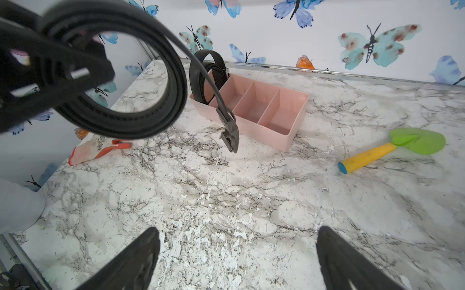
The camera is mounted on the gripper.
[request] Test item: indicate whether the tray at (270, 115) is located left or right of the gripper.
[reply] right
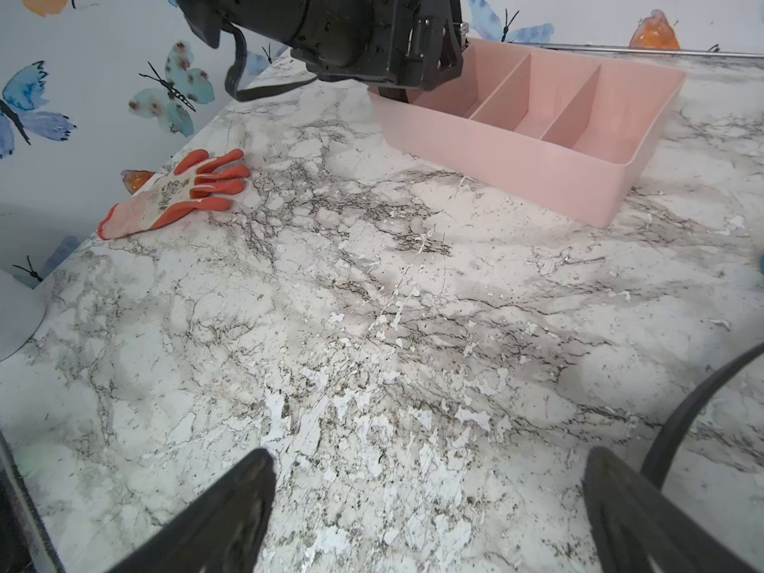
[request] Test item: indicate whether the pink divided tray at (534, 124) is located left or right of the gripper.
[reply] right
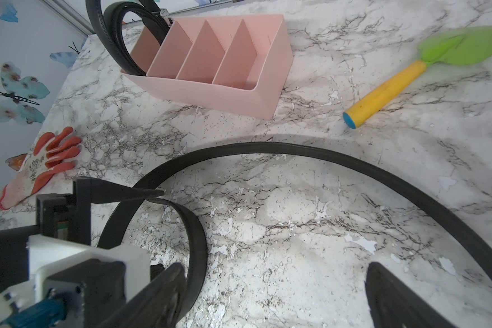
[request] Test item: indicate whether the strap at (163, 172) is located left or right of the gripper.
[reply] left
